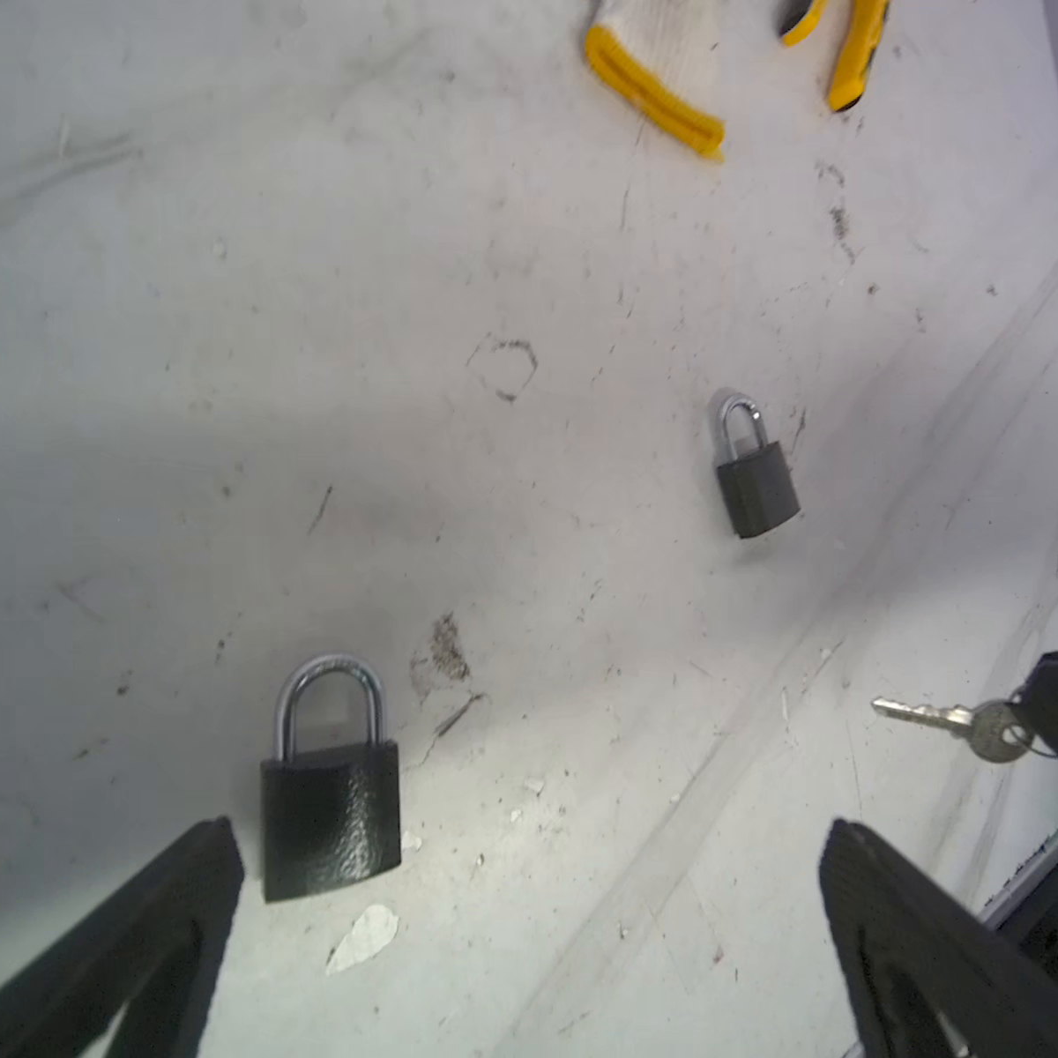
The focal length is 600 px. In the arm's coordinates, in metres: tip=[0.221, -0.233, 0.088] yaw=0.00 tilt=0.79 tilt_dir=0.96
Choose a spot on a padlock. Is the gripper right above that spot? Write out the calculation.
Padlock: pixel (331, 791)
Going straight down, the gripper lands at: (400, 775)
Error right in the picture ~ -0.016 m
Error up in the picture ~ -0.002 m
Picture right, in the arm's axes = (cos(yaw), sin(yaw)) = (cos(0.00), sin(0.00)) = (1.000, 0.000)
Picture up, in the arm's axes = (-sin(yaw), cos(yaw)) = (0.000, 1.000)
Move = error right * picture right + error up * picture up = -0.016 * (1.000, 0.000) + (-0.002) * (0.000, 1.000) = (-0.016, -0.002) m
Goal = tip + move = (0.221, -0.233) + (-0.016, -0.002) = (0.205, -0.235) m
Length of the move = sqrt((-0.016)**2 + (-0.002)**2) = 0.016 m
Lined up (within 0.02 m)? 0.016 < 0.02, so yes
